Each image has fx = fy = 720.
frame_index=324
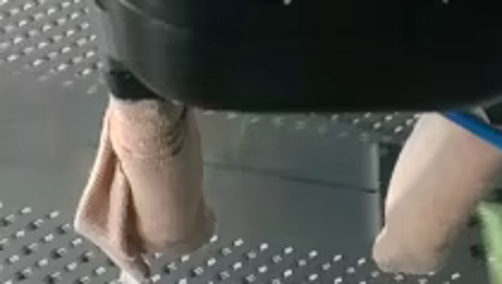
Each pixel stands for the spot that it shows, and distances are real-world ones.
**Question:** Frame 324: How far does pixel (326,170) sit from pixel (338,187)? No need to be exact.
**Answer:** 2 cm

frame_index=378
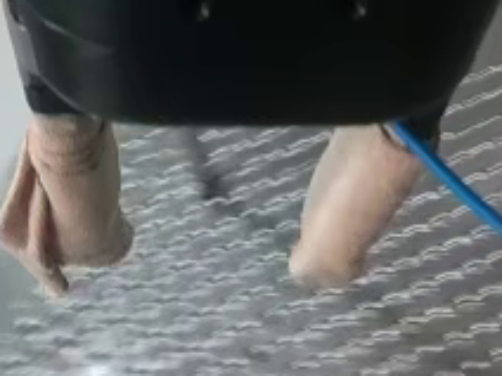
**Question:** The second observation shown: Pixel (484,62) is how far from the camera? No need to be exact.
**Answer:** 42 cm

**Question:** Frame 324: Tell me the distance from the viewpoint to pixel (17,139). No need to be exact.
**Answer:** 56 cm

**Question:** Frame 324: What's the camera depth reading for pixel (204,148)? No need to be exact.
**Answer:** 59 cm

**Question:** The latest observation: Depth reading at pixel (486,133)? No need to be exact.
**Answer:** 40 cm

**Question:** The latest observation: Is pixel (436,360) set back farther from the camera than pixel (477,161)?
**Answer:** No

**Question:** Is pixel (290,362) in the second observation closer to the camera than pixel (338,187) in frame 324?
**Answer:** Yes

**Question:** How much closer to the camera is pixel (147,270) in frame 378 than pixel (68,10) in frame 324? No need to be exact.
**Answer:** 29 cm

